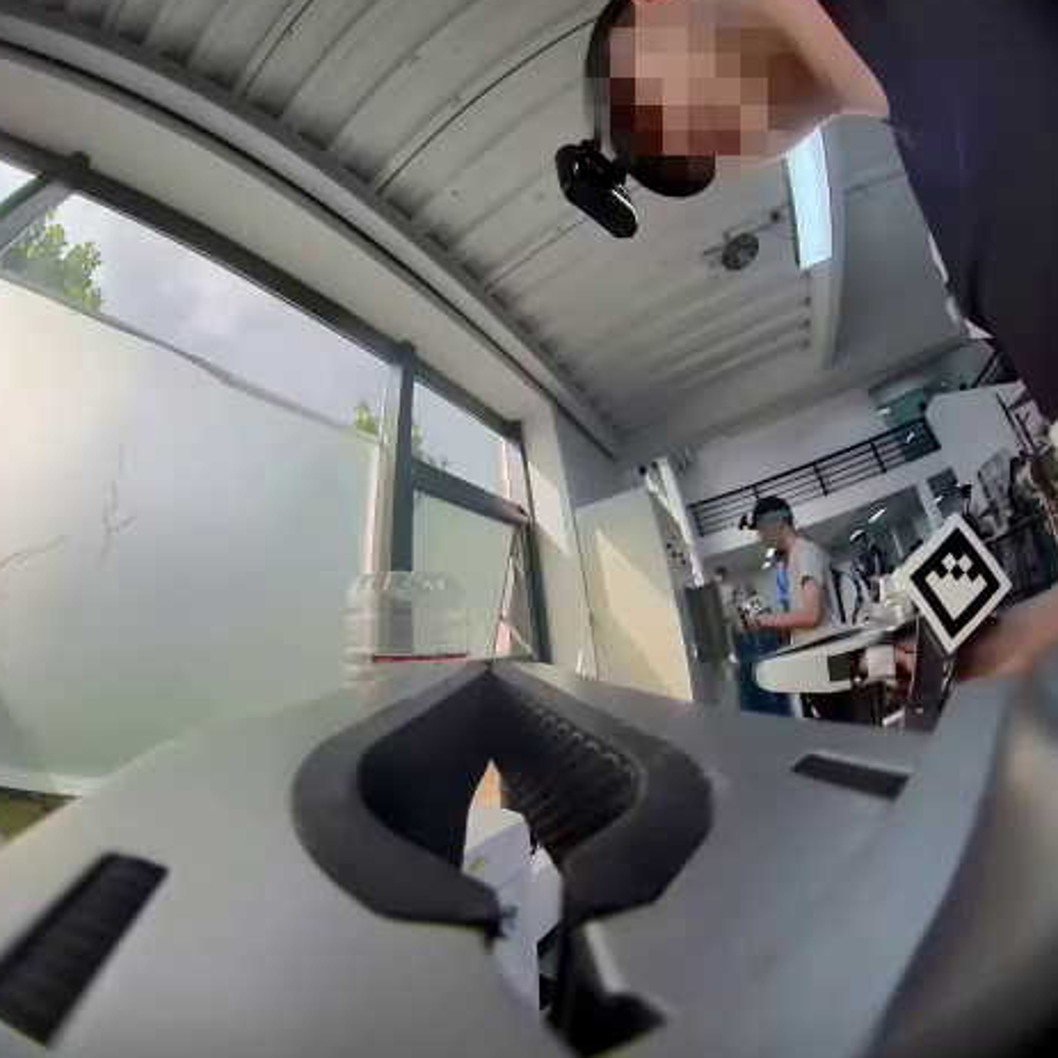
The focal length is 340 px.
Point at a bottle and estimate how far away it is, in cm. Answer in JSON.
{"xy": [405, 618], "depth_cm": 55.4}
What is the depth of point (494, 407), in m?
2.122
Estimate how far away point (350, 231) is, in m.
1.119
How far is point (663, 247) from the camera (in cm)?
145.4
